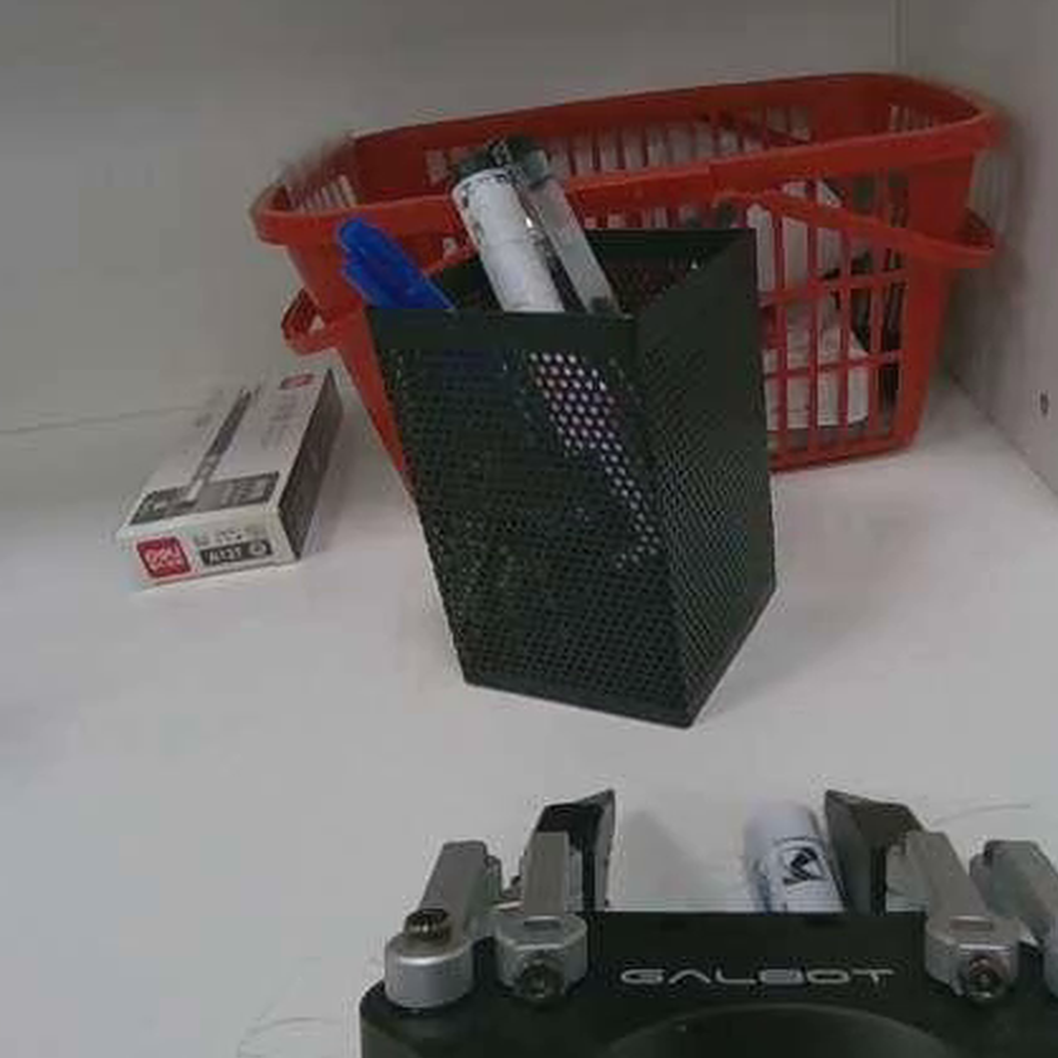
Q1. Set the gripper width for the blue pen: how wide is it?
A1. 1.4 centimetres

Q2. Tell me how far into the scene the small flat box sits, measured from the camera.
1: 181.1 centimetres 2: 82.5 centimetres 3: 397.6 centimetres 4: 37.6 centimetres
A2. 4

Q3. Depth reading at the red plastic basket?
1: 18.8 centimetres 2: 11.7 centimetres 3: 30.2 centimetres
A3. 3

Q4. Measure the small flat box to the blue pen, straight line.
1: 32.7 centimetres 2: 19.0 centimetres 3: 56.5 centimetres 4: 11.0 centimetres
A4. 2

